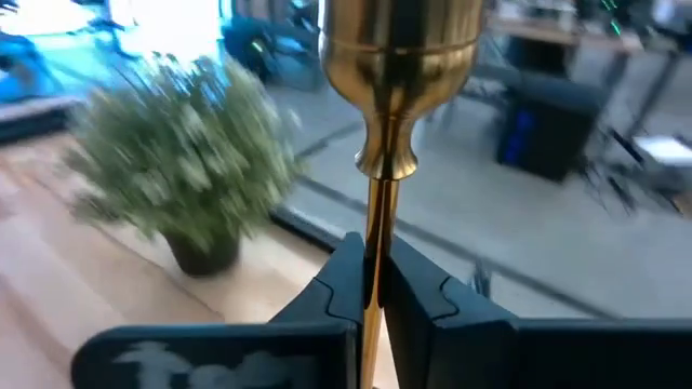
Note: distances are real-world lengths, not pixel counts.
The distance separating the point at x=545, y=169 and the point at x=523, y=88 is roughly 53 cm.
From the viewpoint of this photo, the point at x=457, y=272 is 155 cm away.
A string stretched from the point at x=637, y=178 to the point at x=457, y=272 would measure 176 cm.
